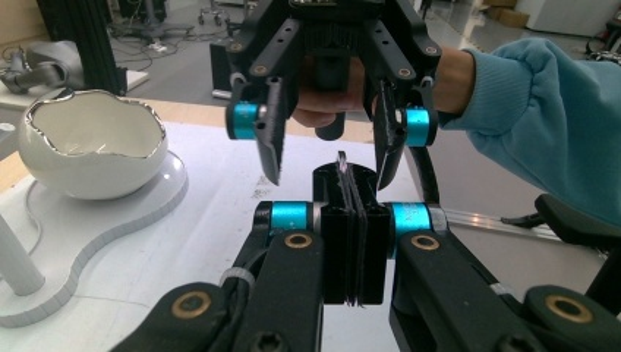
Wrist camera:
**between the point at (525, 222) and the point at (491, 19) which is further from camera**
The point at (491, 19)

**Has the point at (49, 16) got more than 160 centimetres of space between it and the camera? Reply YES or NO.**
YES

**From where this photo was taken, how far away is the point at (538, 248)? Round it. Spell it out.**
One hundred thirty centimetres

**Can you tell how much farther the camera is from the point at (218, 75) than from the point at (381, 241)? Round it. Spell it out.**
Two hundred one centimetres

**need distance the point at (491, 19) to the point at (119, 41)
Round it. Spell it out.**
Four hundred forty-eight centimetres

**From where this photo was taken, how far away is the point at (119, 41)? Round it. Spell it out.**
Three hundred five centimetres

